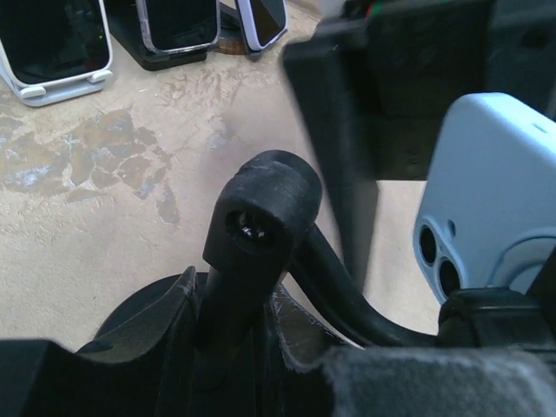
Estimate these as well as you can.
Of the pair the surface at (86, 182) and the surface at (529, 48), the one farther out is the surface at (86, 182).
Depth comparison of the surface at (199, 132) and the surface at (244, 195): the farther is the surface at (199, 132).
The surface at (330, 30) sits 5.6 inches from the camera.
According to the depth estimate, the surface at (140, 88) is 12.2 inches from the camera.
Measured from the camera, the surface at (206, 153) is 11.2 inches away.
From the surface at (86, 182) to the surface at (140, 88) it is 4.4 inches.
